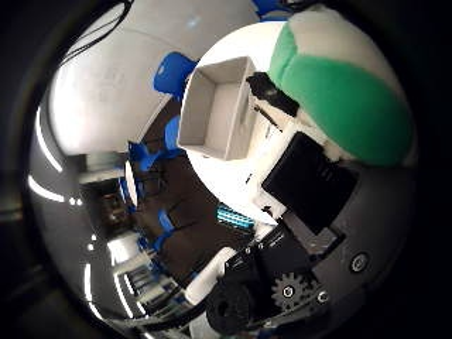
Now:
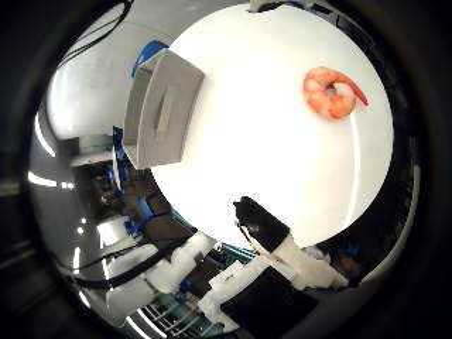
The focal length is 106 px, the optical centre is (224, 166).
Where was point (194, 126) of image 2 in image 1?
[260, 125]
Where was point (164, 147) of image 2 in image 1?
[241, 142]
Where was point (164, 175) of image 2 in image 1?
[219, 176]
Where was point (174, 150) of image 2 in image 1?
[245, 146]
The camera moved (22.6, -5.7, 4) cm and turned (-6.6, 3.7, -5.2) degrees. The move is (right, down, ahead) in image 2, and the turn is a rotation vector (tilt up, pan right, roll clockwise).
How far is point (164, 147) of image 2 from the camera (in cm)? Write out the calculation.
Same point in image 1: (241, 142)
Lens distortion: too large to triangulate
Estimated depth ≈ 29.2 cm
